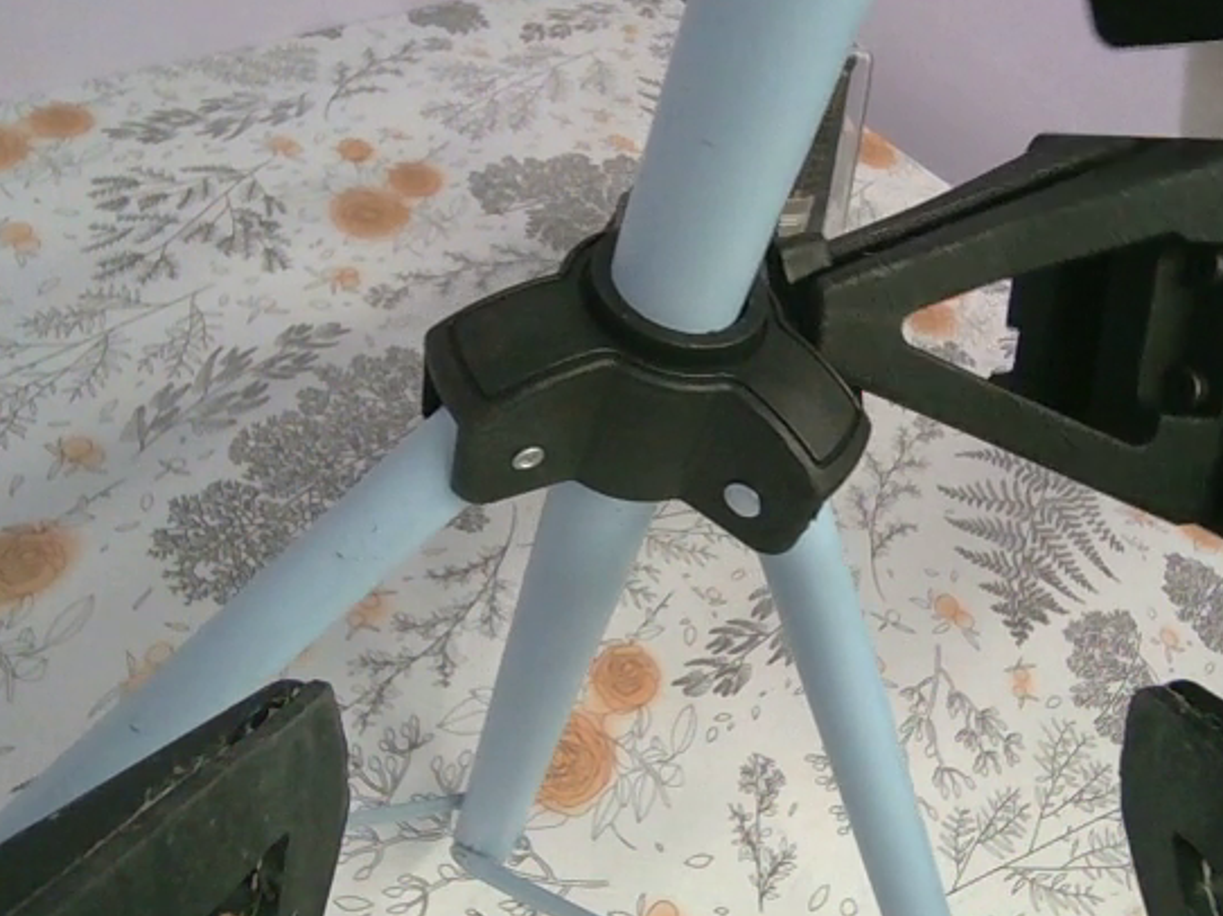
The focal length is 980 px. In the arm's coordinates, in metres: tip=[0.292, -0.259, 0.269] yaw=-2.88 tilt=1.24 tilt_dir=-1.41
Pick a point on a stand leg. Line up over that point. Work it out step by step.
Stand leg: pixel (811, 587)
Where the gripper would land: below the picture
Gap right in the picture ≈ 0.022 m
Gap up in the picture ≈ 0.044 m
Picture right, in the arm's axes = (cos(yaw), sin(yaw)) = (cos(-2.88), sin(-2.88)) = (-0.966, -0.259)
Picture up, in the arm's axes = (-sin(yaw), cos(yaw)) = (0.259, -0.966)
Move = gap right · picture right + gap up · picture up = 0.022 · (-0.966, -0.259) + 0.044 · (0.259, -0.966) = (-0.010, -0.048) m
Target = tip + move = (0.292, -0.259) + (-0.010, -0.048) = (0.282, -0.307) m
Length of the move = √((-0.010)² + (-0.048)²) = 0.049 m
Lined up to begin with (within 0.02 m)? 0.049 ≥ 0.02, so no
